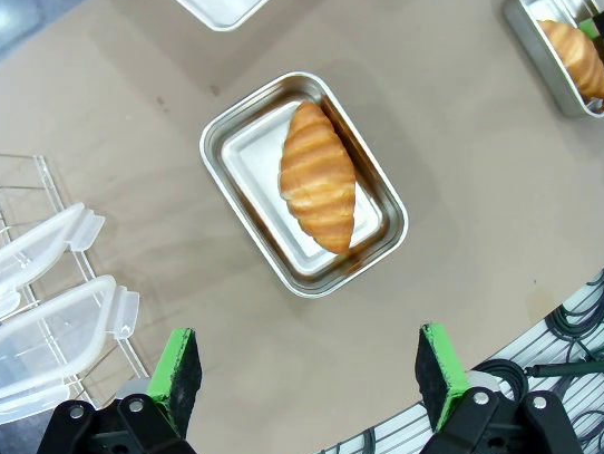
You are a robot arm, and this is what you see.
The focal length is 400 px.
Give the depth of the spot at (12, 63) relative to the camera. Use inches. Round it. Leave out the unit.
15
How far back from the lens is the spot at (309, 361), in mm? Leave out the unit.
415
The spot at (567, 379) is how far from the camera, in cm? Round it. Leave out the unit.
57
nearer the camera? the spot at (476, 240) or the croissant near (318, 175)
croissant near (318, 175)
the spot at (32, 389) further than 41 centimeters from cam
No
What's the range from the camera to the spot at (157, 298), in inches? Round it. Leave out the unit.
16
